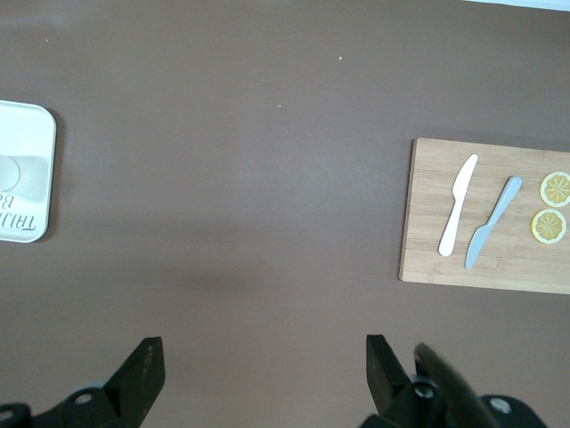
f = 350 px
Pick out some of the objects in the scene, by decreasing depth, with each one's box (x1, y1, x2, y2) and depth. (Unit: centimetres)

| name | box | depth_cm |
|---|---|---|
| wooden cutting board | [400, 138, 570, 294] | 57.6 |
| lemon slice | [531, 209, 566, 244] | 57.5 |
| light blue plastic knife | [465, 176, 522, 269] | 56.5 |
| white plastic knife | [438, 154, 478, 257] | 56.4 |
| white plastic tray | [0, 101, 56, 243] | 54.9 |

